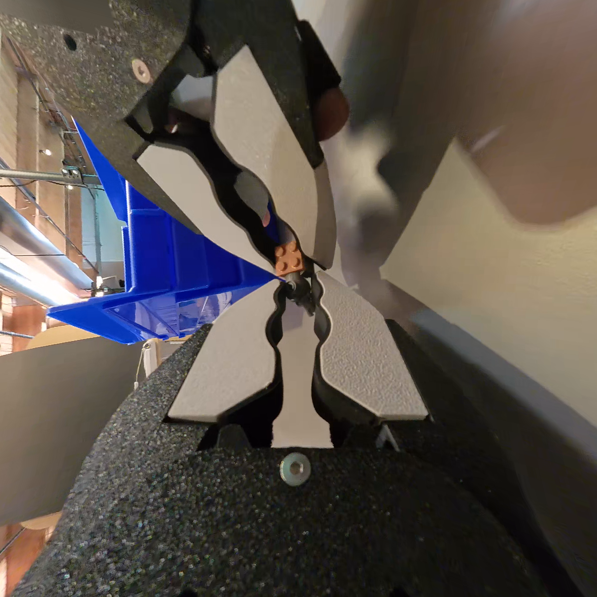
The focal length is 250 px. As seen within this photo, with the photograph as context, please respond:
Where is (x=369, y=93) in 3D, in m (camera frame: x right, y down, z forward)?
(0.038, -0.110, 0.134)

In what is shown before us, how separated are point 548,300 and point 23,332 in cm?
628.2

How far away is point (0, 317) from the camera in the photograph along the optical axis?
3.367 meters

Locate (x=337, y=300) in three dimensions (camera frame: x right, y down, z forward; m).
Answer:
(0.017, 0.001, 0.106)

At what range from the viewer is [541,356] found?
79 mm

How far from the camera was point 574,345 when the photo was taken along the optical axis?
0.073 m

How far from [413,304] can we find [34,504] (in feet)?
2.221

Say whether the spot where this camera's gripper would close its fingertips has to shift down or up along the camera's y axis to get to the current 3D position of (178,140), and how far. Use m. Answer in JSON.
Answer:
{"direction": "up", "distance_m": 0.056}

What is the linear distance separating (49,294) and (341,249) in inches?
208.33

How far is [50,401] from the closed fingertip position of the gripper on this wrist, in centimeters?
59.8

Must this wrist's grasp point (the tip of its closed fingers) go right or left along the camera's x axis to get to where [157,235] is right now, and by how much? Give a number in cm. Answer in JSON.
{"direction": "left", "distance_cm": 10.8}

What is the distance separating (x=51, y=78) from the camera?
0.290ft

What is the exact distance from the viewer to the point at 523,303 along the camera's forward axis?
0.082 metres

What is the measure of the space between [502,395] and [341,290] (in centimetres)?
7.0

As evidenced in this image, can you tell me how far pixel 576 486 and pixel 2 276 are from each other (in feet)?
14.496

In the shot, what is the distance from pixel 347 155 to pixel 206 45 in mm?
96

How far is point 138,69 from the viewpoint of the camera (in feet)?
0.268

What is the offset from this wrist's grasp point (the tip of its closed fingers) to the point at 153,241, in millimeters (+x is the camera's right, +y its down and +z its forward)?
(-109, -34, 46)

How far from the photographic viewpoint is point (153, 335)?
362mm

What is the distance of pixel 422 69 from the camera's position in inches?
4.20

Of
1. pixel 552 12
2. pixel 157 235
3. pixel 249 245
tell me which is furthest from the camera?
pixel 157 235

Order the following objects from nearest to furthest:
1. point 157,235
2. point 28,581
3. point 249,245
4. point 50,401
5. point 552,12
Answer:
point 28,581 → point 552,12 → point 249,245 → point 157,235 → point 50,401

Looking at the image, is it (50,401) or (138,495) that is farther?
(50,401)

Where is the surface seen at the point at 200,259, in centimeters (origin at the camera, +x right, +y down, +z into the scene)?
(-7.8, -3.1, 19.9)

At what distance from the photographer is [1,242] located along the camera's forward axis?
3133 mm

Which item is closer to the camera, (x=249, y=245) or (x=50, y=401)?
(x=249, y=245)
